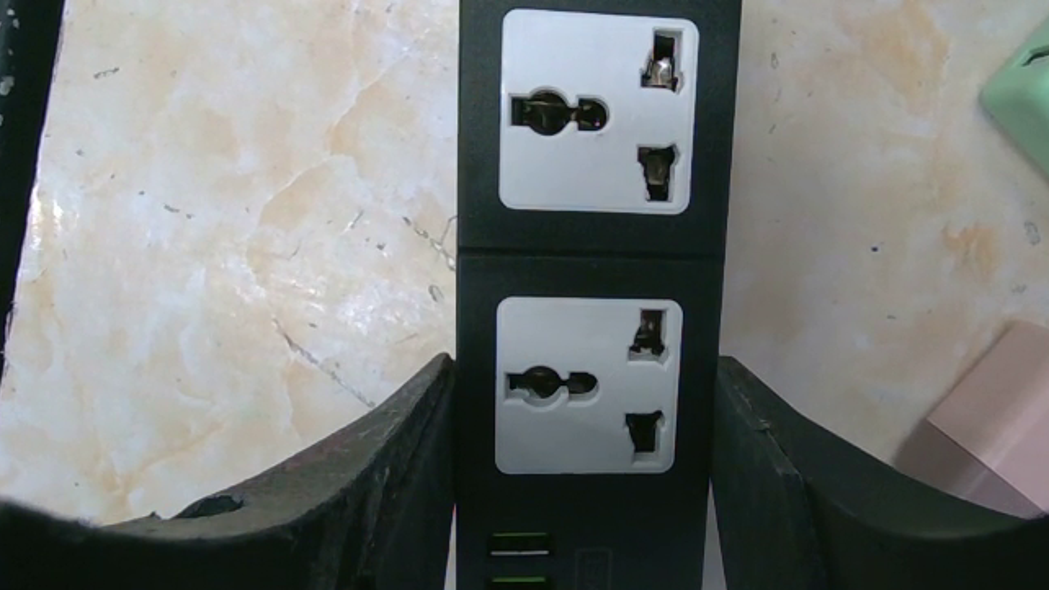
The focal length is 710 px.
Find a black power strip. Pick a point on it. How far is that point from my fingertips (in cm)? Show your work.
Where the fingertips would meet: at (594, 370), depth ≈ 14.9 cm
Black power strip: at (580, 545), depth ≈ 13.4 cm
Forward = object depth − fingertip depth = 13.4 − 14.9 = -1.5 cm
Right of the fingertips ≈ -0.2 cm
Down from the fingertips ≈ 3.1 cm
Straight-line distance = √(forward² + right² + down²) = √((-1.5)² + (-0.2)² + 3.1²) = 3.4 cm
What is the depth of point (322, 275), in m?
0.161
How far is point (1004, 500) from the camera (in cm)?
14.3
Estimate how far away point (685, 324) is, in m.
0.129
